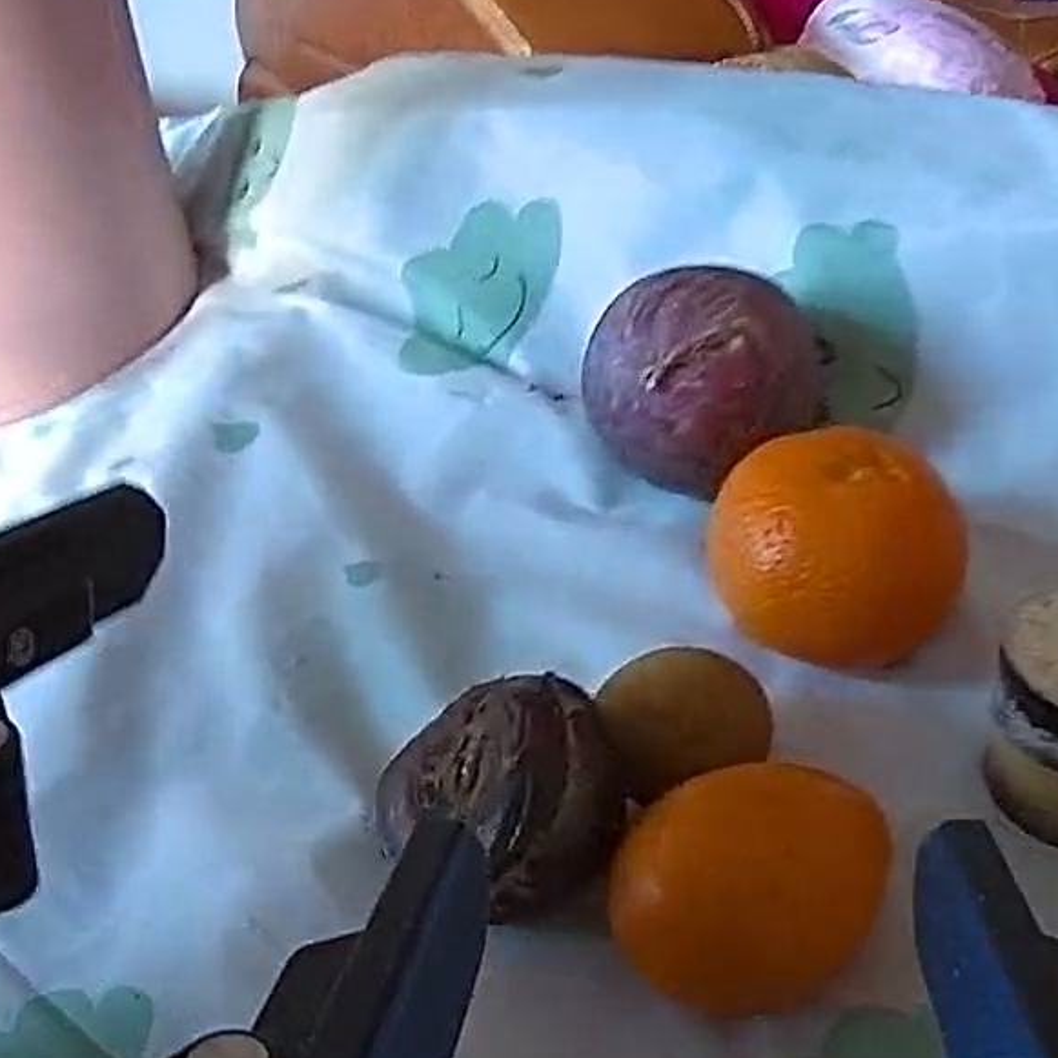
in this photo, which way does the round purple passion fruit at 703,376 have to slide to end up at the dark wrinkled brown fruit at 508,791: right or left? left
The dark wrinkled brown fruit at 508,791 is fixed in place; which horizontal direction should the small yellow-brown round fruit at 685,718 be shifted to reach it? left
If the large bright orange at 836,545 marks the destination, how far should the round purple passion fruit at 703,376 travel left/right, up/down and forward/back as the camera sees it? right by 22 mm, down by 33 mm, back by 27 mm
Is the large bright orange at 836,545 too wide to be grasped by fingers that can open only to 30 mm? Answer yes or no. yes
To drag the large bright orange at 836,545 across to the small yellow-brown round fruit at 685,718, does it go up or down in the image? down
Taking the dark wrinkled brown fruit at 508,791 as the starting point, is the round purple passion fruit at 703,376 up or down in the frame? up
